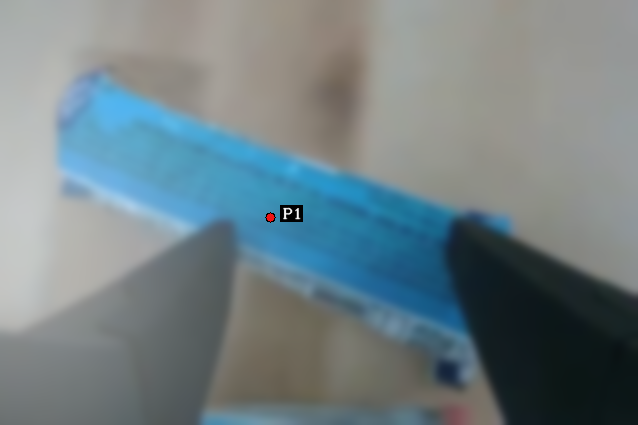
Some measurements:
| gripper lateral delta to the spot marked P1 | 17 mm to the left. |
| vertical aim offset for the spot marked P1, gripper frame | 5 mm up. |
